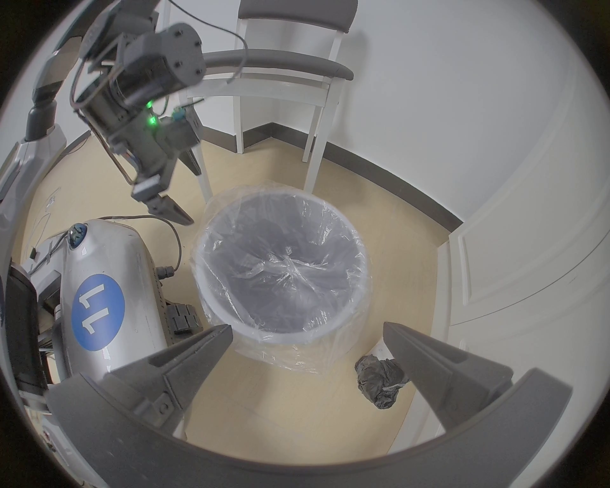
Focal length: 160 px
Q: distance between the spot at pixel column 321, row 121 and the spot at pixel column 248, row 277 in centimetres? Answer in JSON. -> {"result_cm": 35.4}
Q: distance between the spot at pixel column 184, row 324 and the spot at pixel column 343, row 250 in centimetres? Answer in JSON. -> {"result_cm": 30.9}
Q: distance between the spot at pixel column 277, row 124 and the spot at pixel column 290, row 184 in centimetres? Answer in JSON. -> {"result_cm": 46.8}
